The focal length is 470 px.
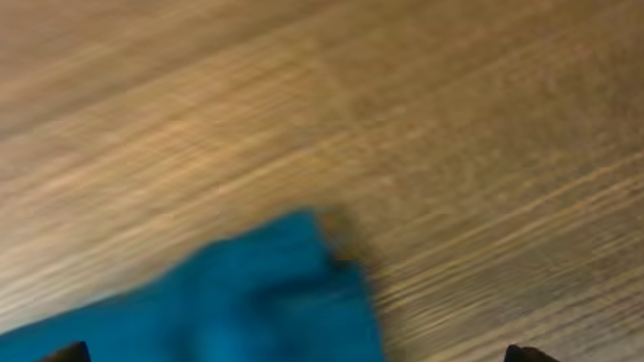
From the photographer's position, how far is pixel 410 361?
0.14 m

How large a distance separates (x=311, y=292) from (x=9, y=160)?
0.12m

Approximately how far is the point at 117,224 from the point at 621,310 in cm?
15.6

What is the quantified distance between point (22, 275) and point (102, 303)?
0.099ft

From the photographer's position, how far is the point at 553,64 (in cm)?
15.6

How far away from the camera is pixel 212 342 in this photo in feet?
0.46

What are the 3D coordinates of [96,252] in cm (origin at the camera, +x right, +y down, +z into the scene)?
(-7.4, 2.3, 15.1)

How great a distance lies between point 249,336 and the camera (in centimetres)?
13.9

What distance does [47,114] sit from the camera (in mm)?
165

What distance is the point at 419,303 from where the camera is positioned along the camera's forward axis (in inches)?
5.50

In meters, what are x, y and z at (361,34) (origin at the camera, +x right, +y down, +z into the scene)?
(0.013, -0.050, 0.164)

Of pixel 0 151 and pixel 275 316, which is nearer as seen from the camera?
pixel 275 316

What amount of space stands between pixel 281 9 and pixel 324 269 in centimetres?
9.3

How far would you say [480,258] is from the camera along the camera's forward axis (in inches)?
5.58

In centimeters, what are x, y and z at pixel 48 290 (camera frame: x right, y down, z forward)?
(-8.9, 3.5, 14.9)

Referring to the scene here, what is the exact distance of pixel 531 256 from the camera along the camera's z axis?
0.462 ft

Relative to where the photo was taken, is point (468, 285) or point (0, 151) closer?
point (468, 285)

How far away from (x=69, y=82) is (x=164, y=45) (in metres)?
0.04

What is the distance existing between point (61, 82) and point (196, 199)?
0.07 metres

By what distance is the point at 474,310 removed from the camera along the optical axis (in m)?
0.14
